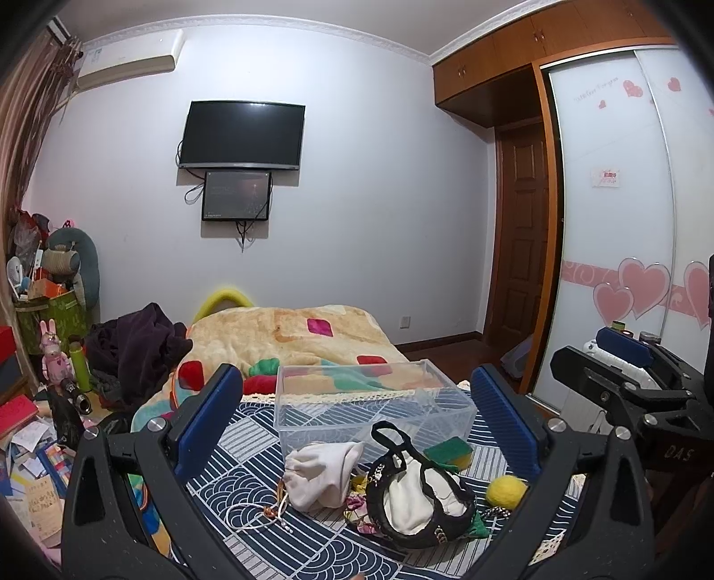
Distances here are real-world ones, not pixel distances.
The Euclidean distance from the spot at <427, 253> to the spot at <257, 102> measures 5 ft.
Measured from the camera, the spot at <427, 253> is 7 ft away.
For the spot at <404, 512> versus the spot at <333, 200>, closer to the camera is the spot at <404, 512>.
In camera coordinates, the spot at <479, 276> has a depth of 8 ft.
